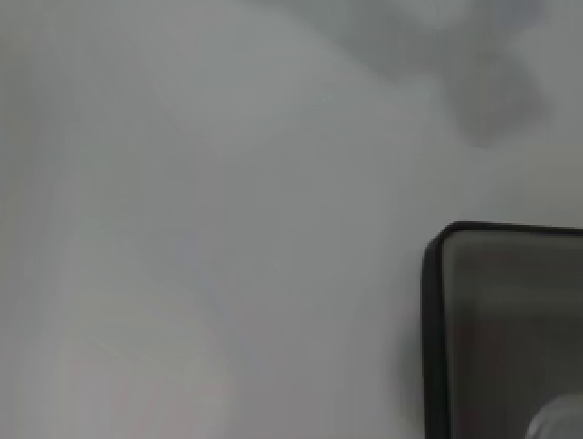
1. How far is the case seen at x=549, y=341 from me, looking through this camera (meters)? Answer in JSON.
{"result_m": 0.266}
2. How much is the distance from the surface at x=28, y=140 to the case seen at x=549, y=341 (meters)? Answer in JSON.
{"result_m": 0.134}
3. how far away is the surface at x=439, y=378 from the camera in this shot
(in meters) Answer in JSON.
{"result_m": 0.258}
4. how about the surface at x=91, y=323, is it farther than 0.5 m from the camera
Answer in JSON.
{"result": false}
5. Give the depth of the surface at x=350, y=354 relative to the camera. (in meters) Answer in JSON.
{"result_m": 0.264}
